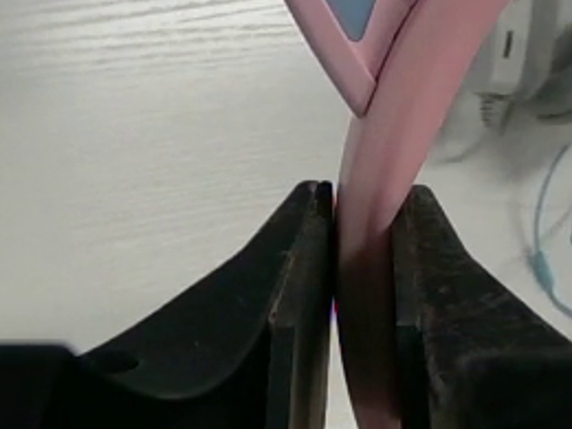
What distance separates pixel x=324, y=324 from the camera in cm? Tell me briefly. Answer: Looking through the camera, pixel x=324, y=324 is about 12.7 centimetres away.
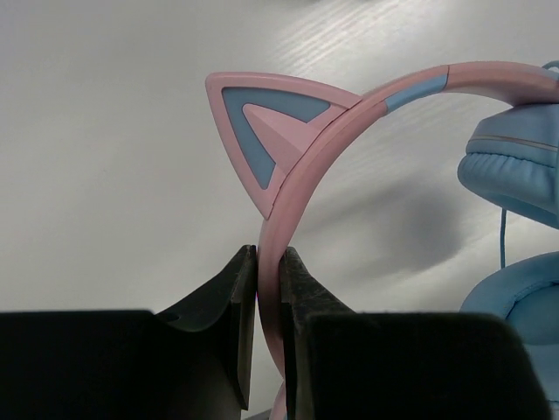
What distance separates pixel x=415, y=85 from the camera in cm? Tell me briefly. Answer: Looking through the camera, pixel x=415, y=85 is about 11.4 centimetres away.
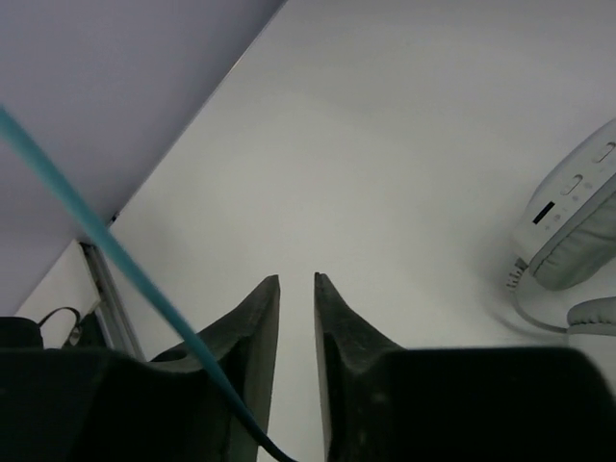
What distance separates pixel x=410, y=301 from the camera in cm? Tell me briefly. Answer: Looking through the camera, pixel x=410, y=301 is about 30.9 centimetres away.
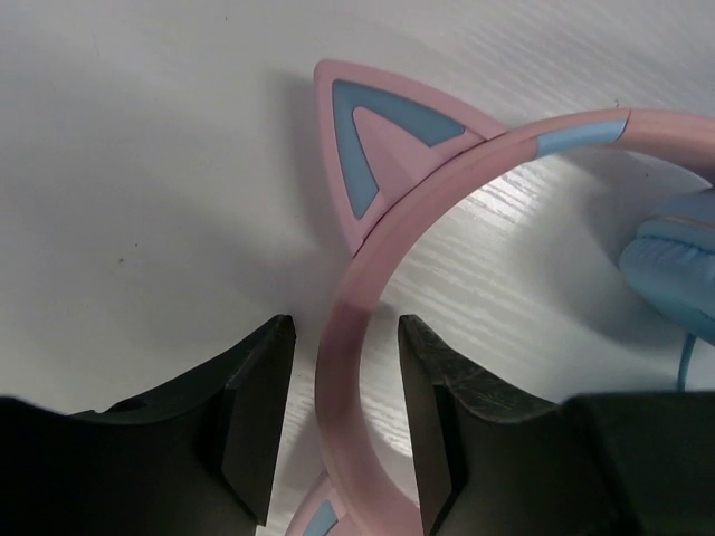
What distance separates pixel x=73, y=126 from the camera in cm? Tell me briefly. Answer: Looking through the camera, pixel x=73, y=126 is about 12.8 centimetres away.
